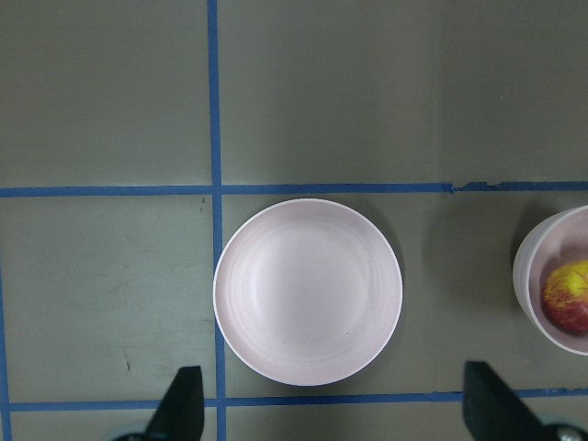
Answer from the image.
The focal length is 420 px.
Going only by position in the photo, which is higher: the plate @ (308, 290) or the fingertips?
The plate @ (308, 290)

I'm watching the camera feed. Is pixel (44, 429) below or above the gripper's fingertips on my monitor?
Below

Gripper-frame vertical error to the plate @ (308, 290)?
Down: 2.0 in

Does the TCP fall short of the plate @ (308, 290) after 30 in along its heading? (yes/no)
No

